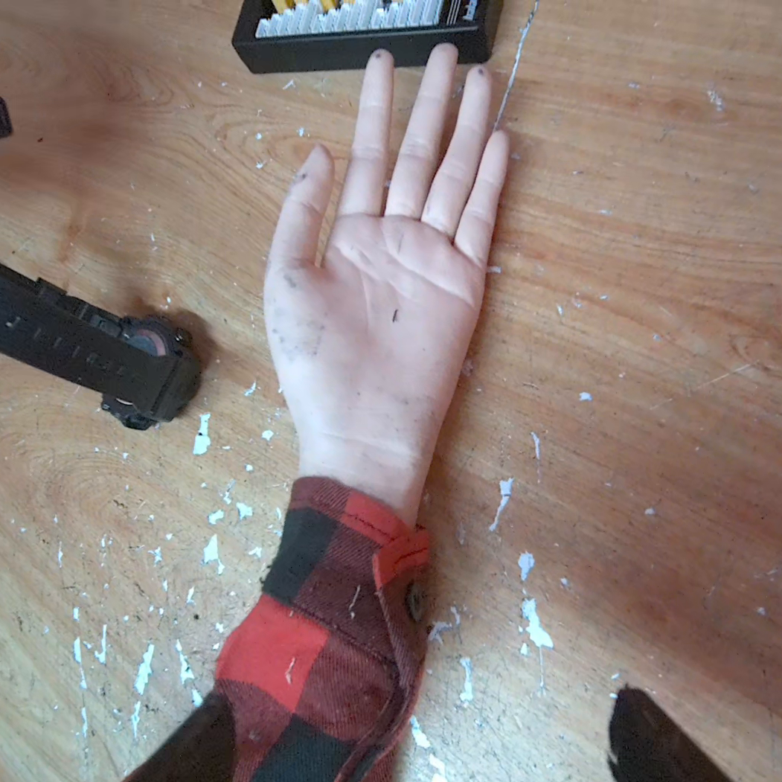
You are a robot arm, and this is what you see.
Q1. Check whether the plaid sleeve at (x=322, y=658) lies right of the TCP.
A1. No

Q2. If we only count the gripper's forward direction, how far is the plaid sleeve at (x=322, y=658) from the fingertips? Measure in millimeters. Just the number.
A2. 49

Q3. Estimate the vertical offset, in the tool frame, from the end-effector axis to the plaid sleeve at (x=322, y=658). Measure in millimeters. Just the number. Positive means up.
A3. -41

